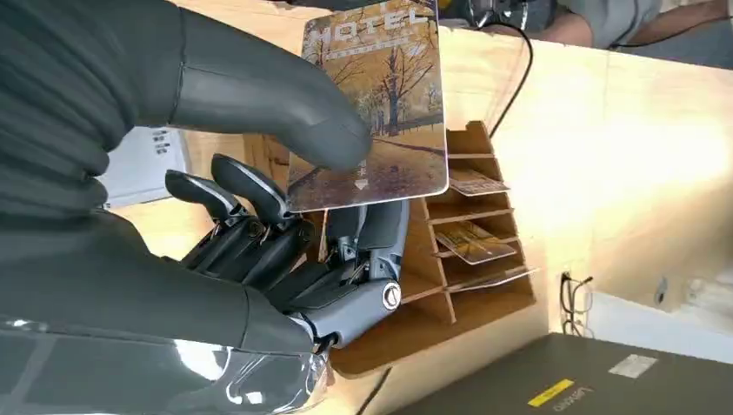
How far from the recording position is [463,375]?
1.541ft

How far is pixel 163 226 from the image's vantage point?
278 millimetres

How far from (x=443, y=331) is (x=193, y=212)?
0.684 ft

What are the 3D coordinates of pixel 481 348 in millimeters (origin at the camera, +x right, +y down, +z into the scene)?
(147, 181, 479)

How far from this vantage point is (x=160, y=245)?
0.279m

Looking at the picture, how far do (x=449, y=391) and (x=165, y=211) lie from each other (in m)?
0.362

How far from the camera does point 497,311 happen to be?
0.305m

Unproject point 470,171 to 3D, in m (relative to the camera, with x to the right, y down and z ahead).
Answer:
(0.100, -0.034, 0.361)

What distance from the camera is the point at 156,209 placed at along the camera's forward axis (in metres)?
0.274

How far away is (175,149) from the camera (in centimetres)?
26.6

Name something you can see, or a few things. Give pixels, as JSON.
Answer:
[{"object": "card", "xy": [373, 103]}]

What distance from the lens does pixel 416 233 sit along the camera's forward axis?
30.2 centimetres

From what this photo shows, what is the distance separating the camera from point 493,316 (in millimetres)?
298

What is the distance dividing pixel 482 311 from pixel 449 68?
10.51 inches

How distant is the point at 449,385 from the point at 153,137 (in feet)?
1.340
